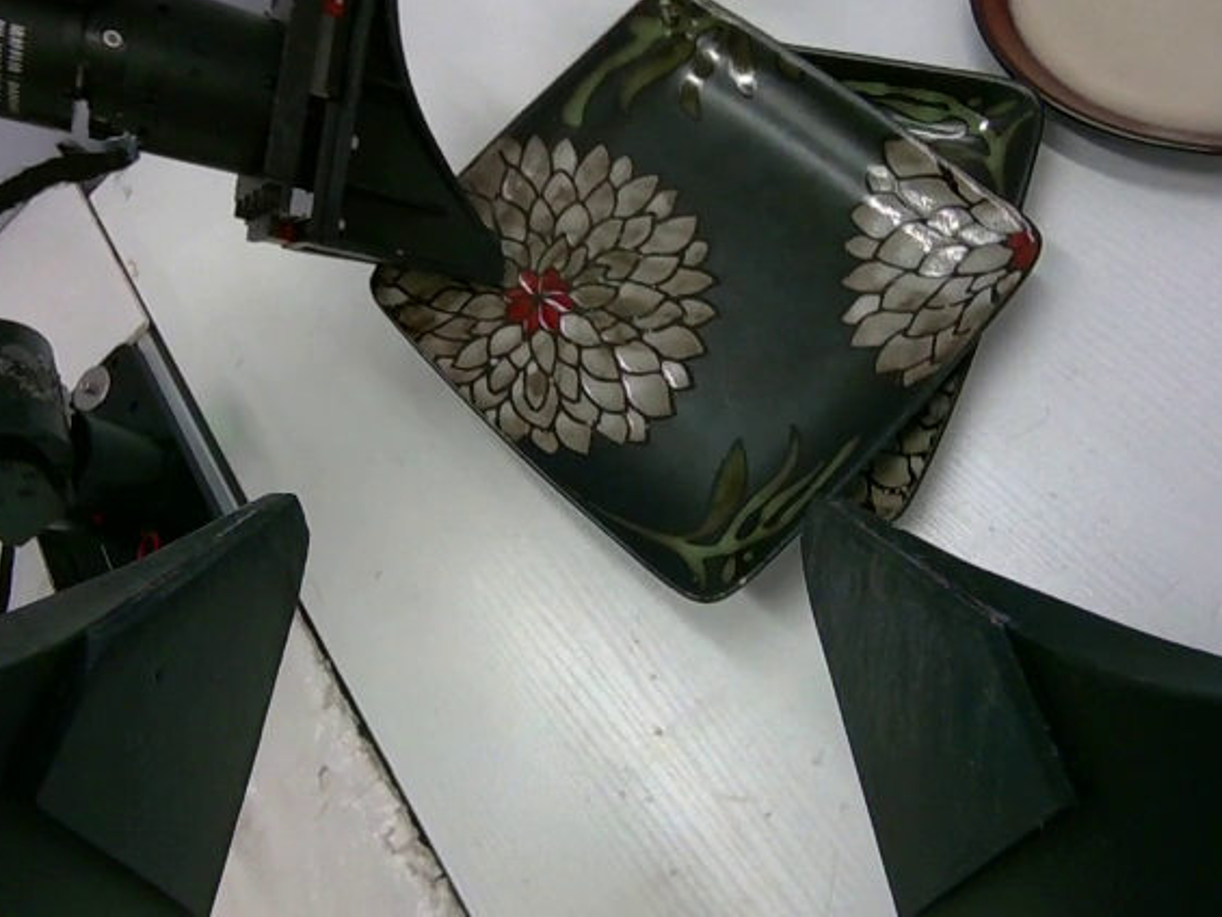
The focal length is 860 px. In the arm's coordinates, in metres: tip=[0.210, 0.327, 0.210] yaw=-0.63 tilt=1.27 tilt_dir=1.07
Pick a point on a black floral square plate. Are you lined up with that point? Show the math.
Black floral square plate: pixel (755, 273)
Spot straight below the gripper: (767, 635)
Gap right in the image ≈ 0.015 m
Gap up in the image ≈ 0.134 m
Image right, in the arm's axes = (cos(yaw), sin(yaw)) = (cos(-0.63), sin(-0.63)) = (0.808, -0.589)
Image up, in the arm's axes = (-sin(yaw), cos(yaw)) = (0.589, 0.808)
Move = gap right × image right + gap up × image up = 0.015 × (0.808, -0.589) + 0.134 × (0.589, 0.808) = (0.091, 0.099) m
New position = tip + move = (0.210, 0.327) + (0.091, 0.099) = (0.301, 0.426) m
Length of the move = √(0.091² + 0.099²) = 0.134 m
Lined up (within 0.02 m)? 0.134 ≥ 0.02, so no
